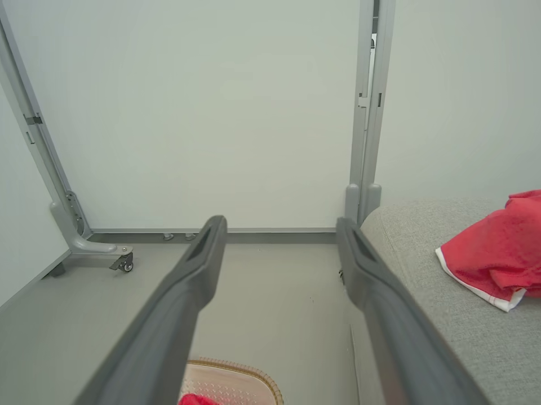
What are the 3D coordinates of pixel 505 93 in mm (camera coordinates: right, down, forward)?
(610, -285, 695)

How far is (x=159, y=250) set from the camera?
102.3cm

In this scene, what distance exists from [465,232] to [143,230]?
0.988 meters

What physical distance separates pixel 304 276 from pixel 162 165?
0.574 metres

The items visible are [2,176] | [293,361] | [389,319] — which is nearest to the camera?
[389,319]

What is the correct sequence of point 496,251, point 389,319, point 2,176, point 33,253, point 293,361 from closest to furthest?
point 389,319 < point 496,251 < point 293,361 < point 2,176 < point 33,253

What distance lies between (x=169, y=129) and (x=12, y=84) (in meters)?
0.441

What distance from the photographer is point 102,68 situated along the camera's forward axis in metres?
0.772

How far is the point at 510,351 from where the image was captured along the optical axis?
23.4cm

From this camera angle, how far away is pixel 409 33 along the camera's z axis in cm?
66.6

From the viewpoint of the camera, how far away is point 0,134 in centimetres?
68.7

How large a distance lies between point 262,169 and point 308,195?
0.169 m

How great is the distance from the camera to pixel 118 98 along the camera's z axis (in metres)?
0.808

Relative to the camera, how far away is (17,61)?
765 millimetres

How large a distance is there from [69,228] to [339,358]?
889mm

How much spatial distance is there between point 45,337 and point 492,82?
4.424 feet

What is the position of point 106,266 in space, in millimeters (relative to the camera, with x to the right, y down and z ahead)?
(-569, 224, 947)

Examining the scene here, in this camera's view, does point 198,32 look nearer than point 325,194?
Yes

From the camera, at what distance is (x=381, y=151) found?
80.2 cm

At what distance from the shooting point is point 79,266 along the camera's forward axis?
972 millimetres

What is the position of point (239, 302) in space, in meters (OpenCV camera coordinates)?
(-0.086, 0.280, 0.771)

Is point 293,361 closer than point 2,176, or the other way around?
point 293,361
